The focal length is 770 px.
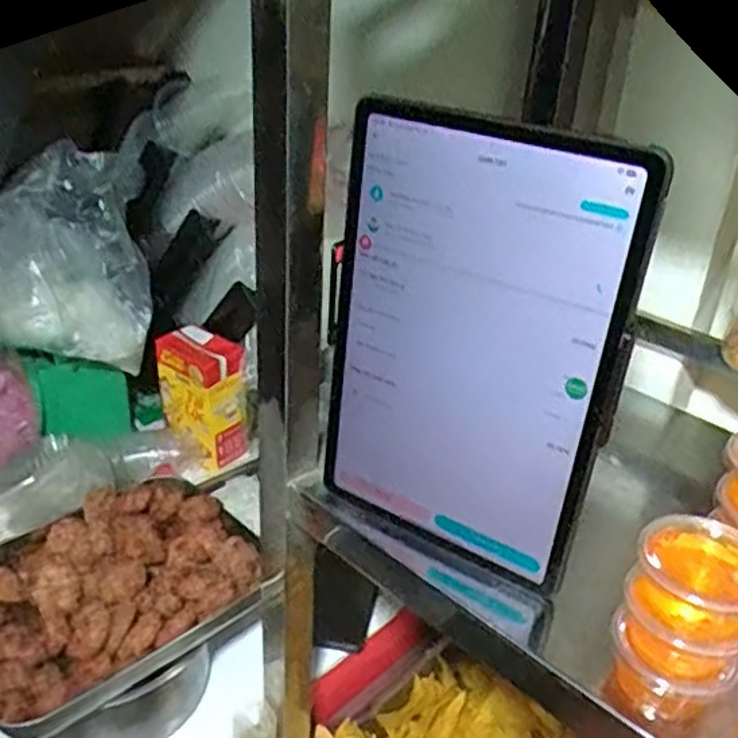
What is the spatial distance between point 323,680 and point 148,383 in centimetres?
52.1

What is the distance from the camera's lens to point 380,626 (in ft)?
2.702

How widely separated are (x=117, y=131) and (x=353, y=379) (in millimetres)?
566

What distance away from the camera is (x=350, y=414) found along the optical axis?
479 millimetres

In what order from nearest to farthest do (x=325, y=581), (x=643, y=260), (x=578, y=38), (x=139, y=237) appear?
(x=643, y=260) → (x=578, y=38) → (x=325, y=581) → (x=139, y=237)

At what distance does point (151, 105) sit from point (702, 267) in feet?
1.982

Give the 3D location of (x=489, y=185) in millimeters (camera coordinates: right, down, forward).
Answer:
(59, -90, 376)

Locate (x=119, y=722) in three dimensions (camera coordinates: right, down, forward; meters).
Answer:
(-0.212, 0.300, 0.653)

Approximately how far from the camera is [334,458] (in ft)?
1.627

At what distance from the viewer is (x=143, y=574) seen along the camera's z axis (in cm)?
65.0

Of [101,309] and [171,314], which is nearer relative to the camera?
[101,309]

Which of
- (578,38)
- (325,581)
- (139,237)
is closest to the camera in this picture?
(578,38)

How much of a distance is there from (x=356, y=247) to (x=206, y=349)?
565 mm

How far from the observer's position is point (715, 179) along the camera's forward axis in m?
0.556

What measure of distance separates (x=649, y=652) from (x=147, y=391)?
2.844ft

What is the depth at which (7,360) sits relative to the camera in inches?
35.70

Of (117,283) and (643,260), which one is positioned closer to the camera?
(643,260)

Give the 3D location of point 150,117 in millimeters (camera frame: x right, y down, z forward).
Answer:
(-254, -291, 892)

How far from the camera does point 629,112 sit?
0.583 metres

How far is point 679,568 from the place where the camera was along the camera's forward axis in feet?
1.227

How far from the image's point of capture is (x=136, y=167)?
866mm

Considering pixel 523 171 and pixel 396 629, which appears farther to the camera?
pixel 396 629

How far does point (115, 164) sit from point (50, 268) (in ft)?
0.481
